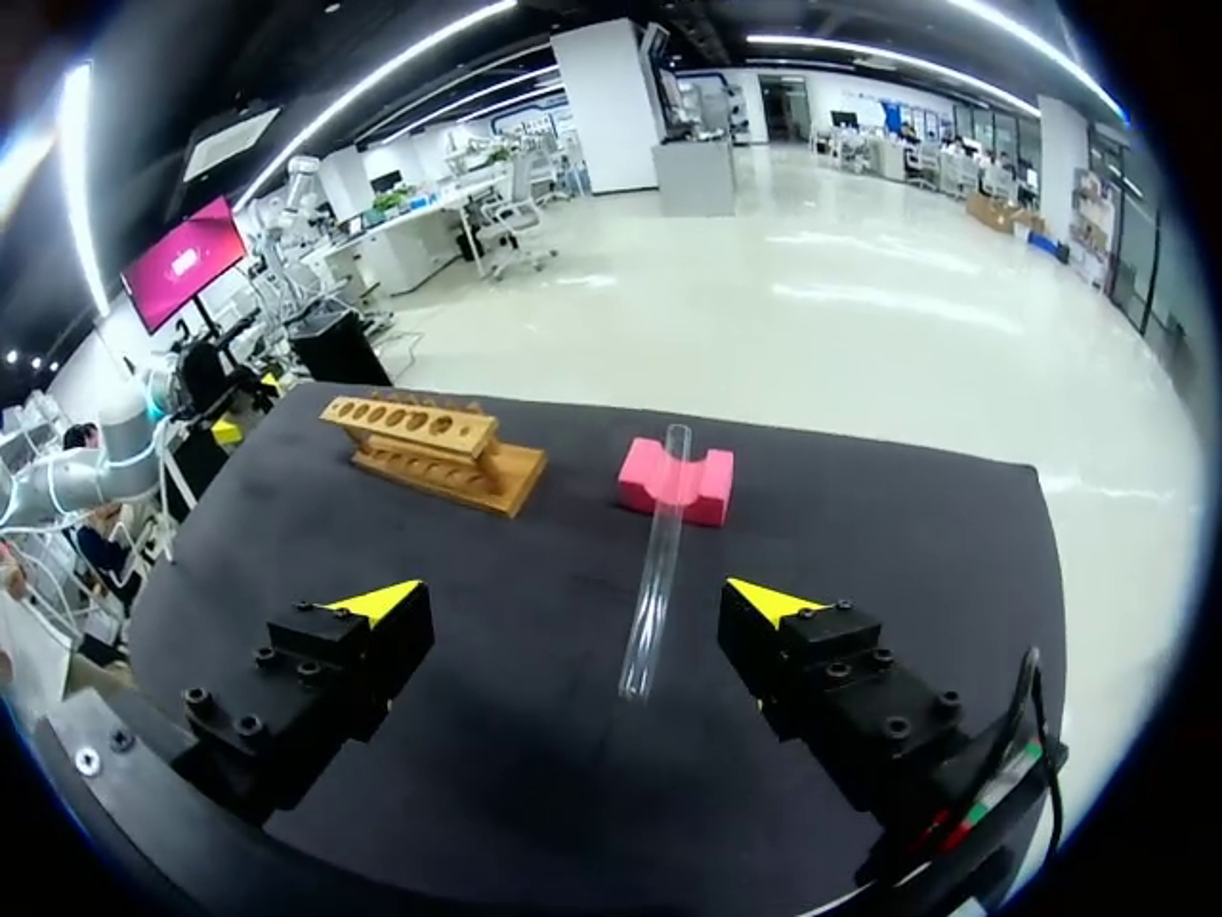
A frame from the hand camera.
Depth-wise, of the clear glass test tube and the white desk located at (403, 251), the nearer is the clear glass test tube.
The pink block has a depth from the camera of 27 centimetres.
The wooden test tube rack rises 8 centimetres from the tabletop.
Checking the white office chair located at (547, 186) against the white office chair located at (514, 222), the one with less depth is the white office chair located at (514, 222).
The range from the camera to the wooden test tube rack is 29 centimetres.
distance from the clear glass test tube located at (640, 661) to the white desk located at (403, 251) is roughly 399 centimetres
